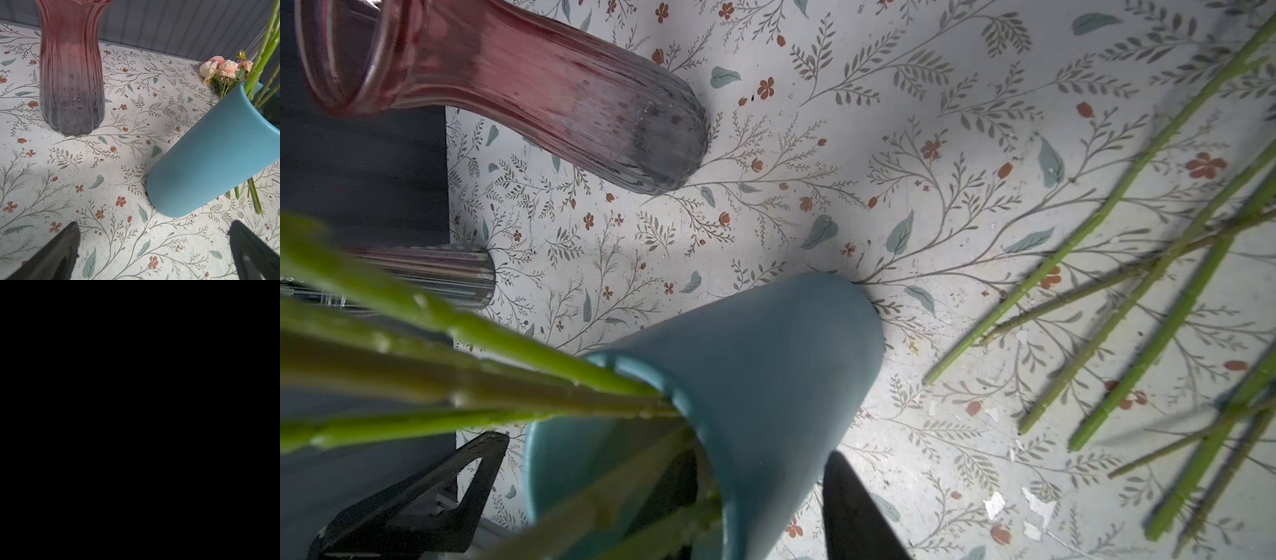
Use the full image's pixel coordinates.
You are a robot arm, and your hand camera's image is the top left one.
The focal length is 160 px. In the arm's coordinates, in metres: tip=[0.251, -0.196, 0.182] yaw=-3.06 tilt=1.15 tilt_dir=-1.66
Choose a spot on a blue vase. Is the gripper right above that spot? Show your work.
Blue vase: pixel (221, 157)
Where the gripper would land: (112, 250)
Offset right in the image ≈ 0.067 m
Offset up in the image ≈ 0.059 m
Image right, in the arm's axes = (cos(yaw), sin(yaw)) = (cos(-3.06), sin(-3.06)) = (-0.997, -0.082)
Image up, in the arm's axes = (-sin(yaw), cos(yaw)) = (0.082, -0.997)
Move = offset right * image right + offset up * image up = 0.067 * (-0.997, -0.082) + 0.059 * (0.082, -0.997) = (-0.062, -0.064) m
New position = tip + move = (0.251, -0.196) + (-0.062, -0.064) = (0.189, -0.260) m
Length of the move = sqrt((-0.062)^2 + (-0.064)^2) = 0.089 m
Lined up (within 0.02 m)? 0.089 >= 0.02, so no
